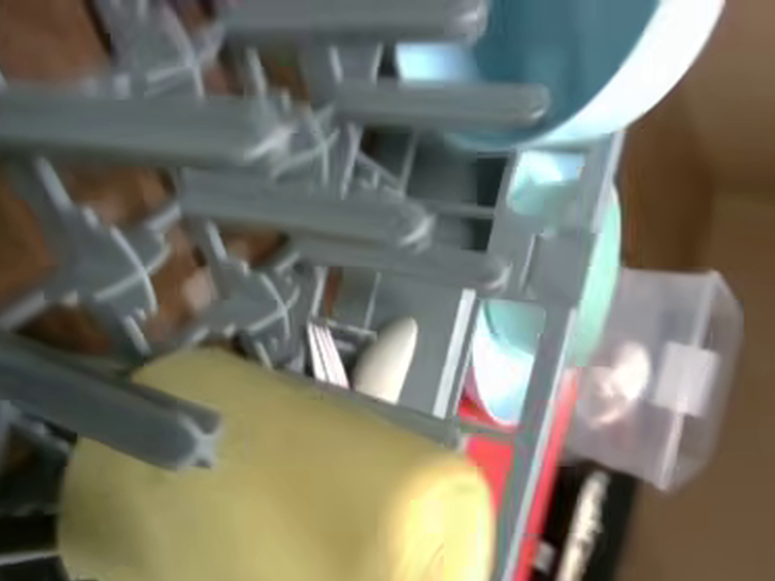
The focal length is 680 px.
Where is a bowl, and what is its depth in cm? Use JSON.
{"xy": [607, 51], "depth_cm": 19.5}
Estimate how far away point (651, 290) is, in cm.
54.9
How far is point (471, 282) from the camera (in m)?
0.215
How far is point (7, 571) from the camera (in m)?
0.174
